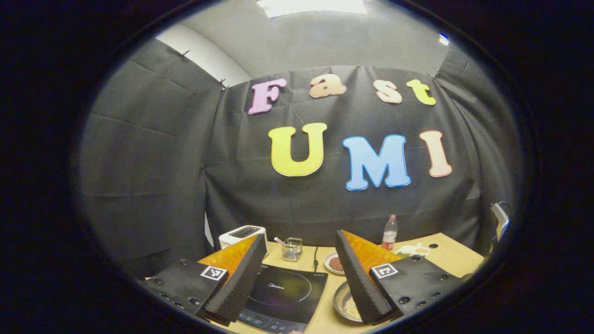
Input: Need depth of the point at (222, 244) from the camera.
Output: 18.3 inches.
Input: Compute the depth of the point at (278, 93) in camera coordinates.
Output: 37.5 inches.
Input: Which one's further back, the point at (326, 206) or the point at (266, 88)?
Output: The point at (266, 88).
